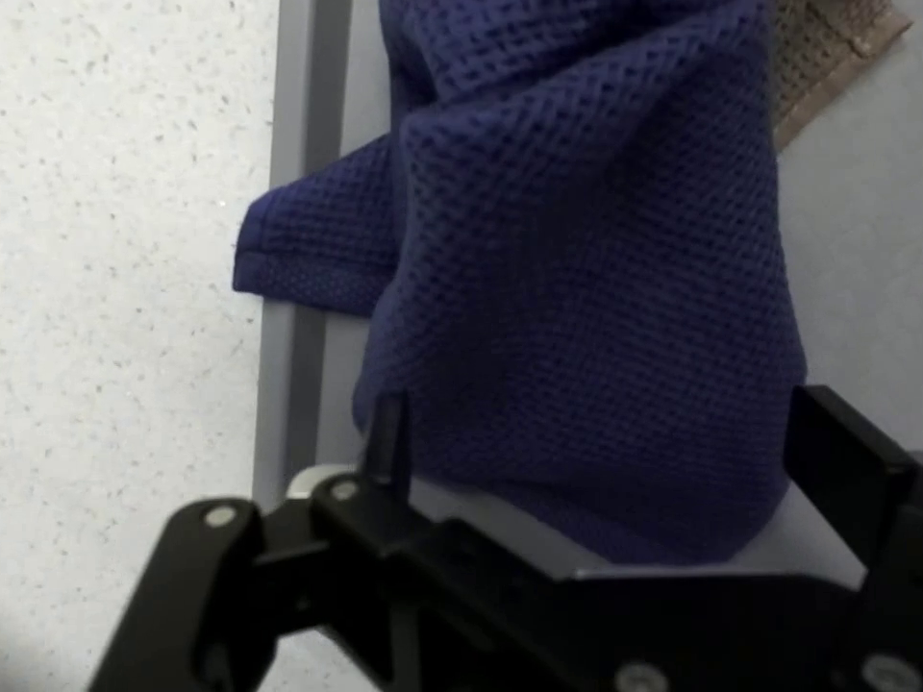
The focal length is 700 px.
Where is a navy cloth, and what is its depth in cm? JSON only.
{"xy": [543, 234], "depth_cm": 17.7}
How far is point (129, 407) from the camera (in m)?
0.28
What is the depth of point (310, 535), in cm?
11.1
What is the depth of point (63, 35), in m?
0.25
